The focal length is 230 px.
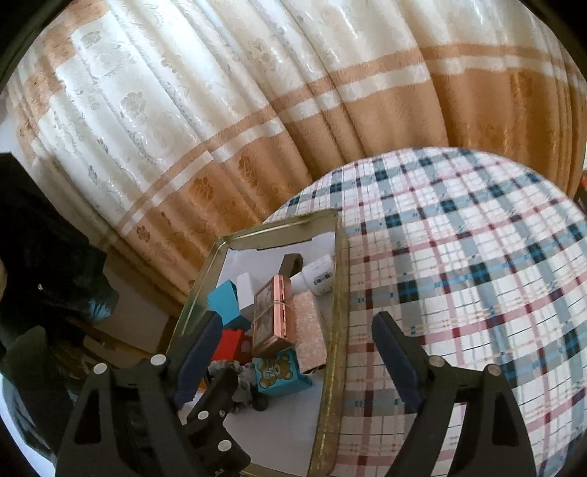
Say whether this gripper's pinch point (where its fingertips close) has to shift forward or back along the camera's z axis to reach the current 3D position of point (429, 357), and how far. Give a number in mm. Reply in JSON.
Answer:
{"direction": "back", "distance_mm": 61}

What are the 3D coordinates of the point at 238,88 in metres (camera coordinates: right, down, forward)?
(-0.117, -0.335, 0.360)

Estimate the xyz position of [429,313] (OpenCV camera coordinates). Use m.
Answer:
(0.125, 0.057, 0.181)

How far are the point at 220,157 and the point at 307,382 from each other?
1.546 feet

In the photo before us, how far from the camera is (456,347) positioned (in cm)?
14.6

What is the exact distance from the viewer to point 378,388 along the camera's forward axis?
16.0 cm

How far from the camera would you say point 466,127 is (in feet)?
1.04

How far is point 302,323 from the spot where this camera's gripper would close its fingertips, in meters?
0.06

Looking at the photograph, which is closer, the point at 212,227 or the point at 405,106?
the point at 405,106

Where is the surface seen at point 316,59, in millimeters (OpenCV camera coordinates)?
(38, -352, 298)

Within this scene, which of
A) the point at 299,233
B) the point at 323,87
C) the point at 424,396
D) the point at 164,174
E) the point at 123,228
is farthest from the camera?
the point at 123,228

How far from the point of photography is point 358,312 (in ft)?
0.72

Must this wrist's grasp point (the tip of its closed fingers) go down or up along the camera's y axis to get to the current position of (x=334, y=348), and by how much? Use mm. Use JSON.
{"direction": "down", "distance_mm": 37}

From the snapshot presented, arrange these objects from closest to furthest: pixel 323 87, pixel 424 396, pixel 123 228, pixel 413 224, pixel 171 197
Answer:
pixel 424 396
pixel 413 224
pixel 323 87
pixel 171 197
pixel 123 228

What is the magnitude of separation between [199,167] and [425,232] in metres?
0.59

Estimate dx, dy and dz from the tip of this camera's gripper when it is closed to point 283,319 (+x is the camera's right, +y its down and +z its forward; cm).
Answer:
(-1.1, 1.8, 5.0)

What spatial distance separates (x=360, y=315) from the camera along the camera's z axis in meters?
0.22

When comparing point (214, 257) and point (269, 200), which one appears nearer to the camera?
point (214, 257)

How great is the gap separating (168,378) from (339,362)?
141 millimetres

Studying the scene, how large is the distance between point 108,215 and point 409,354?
3.394 feet

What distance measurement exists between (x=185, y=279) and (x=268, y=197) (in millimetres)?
634

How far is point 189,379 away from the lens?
2.77 inches

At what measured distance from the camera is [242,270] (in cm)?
32.8

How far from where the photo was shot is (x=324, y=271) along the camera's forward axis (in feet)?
0.73

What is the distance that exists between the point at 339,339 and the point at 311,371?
3.8cm

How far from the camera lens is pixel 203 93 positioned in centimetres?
39.5
